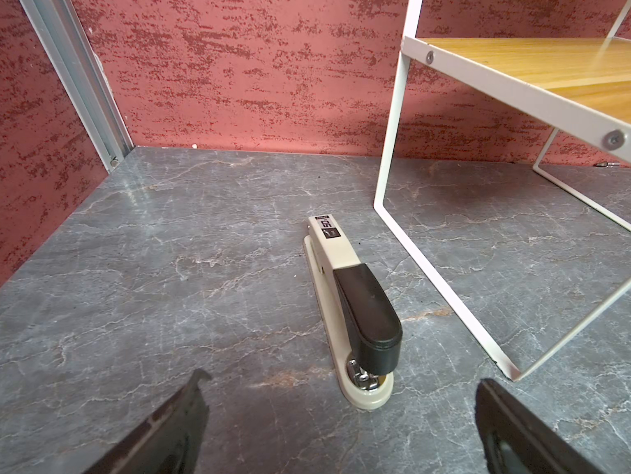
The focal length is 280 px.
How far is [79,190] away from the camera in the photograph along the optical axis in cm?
39.3

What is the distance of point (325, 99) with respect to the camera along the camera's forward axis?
400 millimetres

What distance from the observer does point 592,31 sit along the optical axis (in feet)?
1.091

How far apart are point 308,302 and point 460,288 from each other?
140mm

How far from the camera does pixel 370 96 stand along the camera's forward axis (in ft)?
1.294

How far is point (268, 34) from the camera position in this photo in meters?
0.353

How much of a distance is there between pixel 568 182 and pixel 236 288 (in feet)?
1.566

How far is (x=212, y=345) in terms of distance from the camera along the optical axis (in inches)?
8.26

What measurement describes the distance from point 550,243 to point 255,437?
1.112 ft

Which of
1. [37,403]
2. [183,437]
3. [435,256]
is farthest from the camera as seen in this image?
[435,256]

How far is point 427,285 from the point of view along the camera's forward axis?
0.248 metres

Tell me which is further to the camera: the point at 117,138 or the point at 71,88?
the point at 117,138

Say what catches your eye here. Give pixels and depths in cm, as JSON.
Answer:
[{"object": "shelf leg", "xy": [439, 284], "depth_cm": 24.6}, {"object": "stapler", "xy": [353, 308], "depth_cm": 16.3}]

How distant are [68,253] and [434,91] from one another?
1.518ft

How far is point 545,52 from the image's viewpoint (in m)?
0.203

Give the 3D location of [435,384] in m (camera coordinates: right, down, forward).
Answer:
(0.085, 0.097, 0.188)

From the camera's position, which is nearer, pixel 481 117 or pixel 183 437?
pixel 183 437

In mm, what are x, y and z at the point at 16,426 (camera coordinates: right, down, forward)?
(-173, 103, 178)
